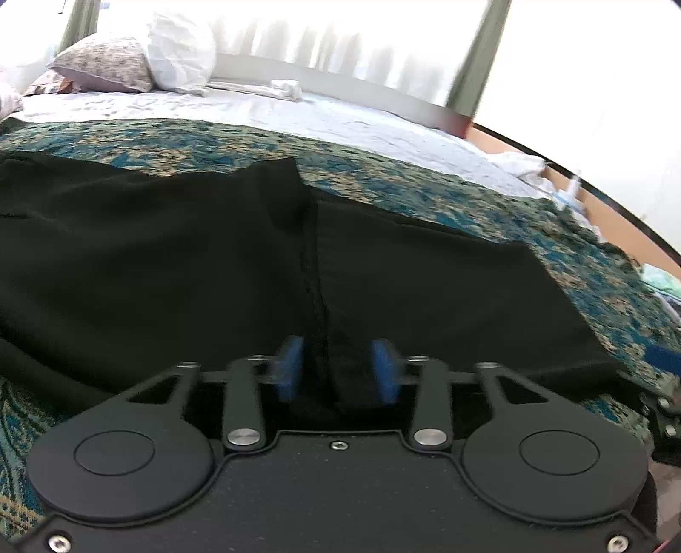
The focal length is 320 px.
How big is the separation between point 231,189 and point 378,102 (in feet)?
5.35

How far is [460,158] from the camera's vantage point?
93.8 centimetres

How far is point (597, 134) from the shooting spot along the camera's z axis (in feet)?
2.79

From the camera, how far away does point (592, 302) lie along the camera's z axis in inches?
13.70

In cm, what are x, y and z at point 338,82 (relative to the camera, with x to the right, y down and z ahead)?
(-0.7, -98.4, 149.3)

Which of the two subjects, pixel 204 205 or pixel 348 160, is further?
pixel 348 160

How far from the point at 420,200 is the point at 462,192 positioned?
0.19 metres

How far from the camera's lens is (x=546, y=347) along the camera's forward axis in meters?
0.21

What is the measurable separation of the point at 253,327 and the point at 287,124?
621 millimetres

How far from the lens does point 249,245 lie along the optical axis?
212 mm

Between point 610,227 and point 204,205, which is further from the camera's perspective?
point 610,227

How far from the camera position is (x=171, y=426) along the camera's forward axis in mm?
58

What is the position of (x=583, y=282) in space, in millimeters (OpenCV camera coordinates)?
(394, 24, 402)

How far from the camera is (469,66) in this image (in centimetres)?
151.8

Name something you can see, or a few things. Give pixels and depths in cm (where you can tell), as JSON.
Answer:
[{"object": "patterned teal bedspread", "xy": [425, 186]}, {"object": "white sheet", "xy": [298, 119]}, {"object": "small white cloth", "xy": [284, 89], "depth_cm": 109.7}]

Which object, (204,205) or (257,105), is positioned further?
(257,105)

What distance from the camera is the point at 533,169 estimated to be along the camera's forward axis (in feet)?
3.50

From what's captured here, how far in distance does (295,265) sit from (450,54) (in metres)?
1.91
